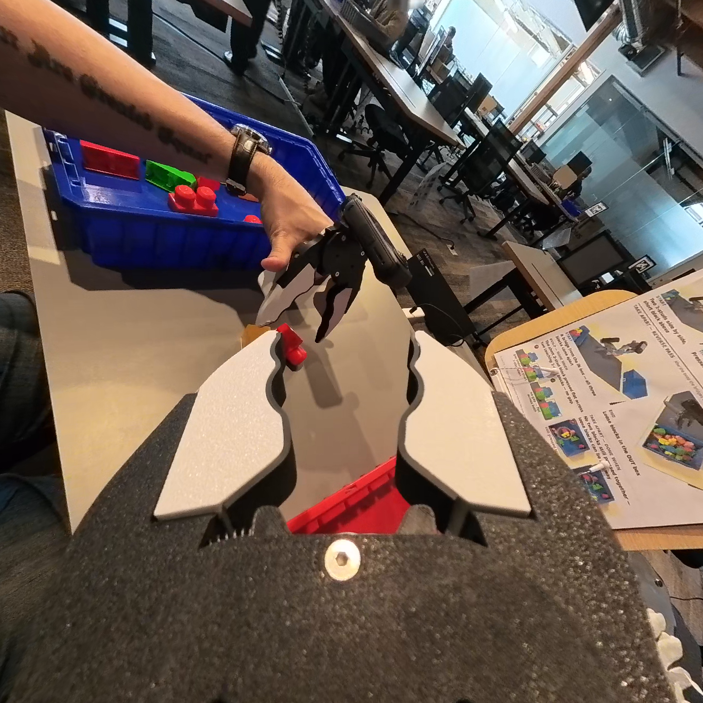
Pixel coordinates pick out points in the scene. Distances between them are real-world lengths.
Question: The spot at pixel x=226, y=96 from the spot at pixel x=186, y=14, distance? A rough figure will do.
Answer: 4 ft

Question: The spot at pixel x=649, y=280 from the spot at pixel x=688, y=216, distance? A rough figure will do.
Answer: 4 ft

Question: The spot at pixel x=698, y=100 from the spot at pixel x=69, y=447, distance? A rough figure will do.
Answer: 25 ft

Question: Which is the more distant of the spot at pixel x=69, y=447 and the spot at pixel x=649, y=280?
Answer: the spot at pixel x=649, y=280

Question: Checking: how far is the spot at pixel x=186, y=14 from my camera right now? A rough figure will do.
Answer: 9 ft

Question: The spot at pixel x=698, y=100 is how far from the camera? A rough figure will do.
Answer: 14 ft

